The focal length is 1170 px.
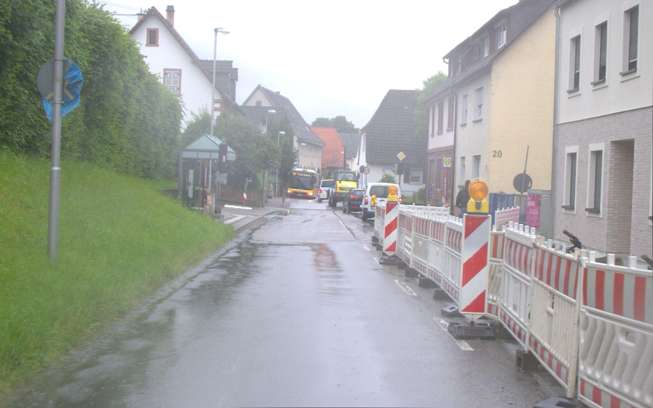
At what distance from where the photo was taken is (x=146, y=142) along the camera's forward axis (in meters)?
42.3

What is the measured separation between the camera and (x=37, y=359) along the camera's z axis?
9427 mm

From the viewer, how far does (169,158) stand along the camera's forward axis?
4762 centimetres

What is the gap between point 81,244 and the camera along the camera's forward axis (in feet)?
54.5

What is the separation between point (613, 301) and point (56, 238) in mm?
10548

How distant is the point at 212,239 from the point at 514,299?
51.1ft

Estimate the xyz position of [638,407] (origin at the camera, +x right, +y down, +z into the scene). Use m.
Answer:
(1.84, 1.21, 6.81)

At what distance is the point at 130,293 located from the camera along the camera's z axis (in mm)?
14040

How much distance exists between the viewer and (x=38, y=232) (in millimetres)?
15779

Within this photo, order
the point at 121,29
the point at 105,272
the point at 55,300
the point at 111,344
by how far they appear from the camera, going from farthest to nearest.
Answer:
the point at 121,29 → the point at 105,272 → the point at 111,344 → the point at 55,300

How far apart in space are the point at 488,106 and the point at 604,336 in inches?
1736

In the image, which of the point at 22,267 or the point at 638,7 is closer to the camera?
the point at 22,267

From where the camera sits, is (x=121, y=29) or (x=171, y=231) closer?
(x=171, y=231)

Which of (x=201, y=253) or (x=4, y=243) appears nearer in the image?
(x=4, y=243)

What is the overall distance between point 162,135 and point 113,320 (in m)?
33.7

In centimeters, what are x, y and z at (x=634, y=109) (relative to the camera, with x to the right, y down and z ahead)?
(641, -186, 2410)

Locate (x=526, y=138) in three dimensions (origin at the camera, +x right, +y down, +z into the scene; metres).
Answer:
(8.12, -2.43, 46.75)

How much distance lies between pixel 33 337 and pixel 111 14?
71.2ft

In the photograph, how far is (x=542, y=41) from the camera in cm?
4665

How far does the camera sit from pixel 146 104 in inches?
1471

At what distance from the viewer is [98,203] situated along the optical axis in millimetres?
22079

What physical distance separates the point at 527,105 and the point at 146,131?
50.4 feet

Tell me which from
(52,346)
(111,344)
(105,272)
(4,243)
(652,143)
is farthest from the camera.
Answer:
(652,143)
